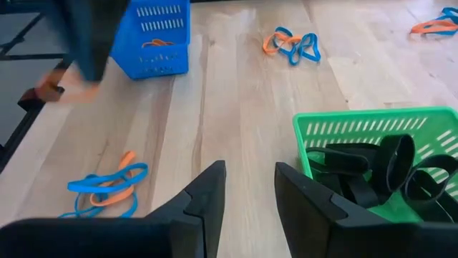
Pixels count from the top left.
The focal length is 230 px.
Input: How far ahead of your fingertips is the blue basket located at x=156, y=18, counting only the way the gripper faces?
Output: 35.4 centimeters
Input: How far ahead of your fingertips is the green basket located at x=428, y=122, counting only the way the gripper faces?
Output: 11.7 centimeters
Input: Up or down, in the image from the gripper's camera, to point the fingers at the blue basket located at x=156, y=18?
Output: up
